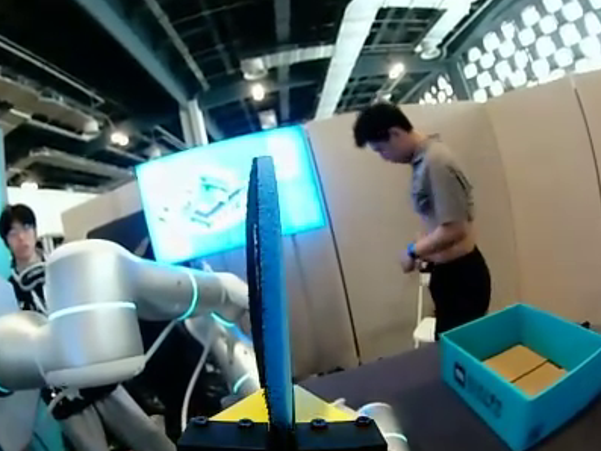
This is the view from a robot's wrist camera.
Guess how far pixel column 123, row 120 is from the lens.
roughly 5164 mm
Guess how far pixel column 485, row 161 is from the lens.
roughly 2060 mm
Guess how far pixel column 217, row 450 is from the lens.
roughly 65 mm
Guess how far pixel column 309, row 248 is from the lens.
roughly 2061 mm
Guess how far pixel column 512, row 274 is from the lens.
roughly 2092 mm
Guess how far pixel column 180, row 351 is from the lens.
roughly 1971 mm
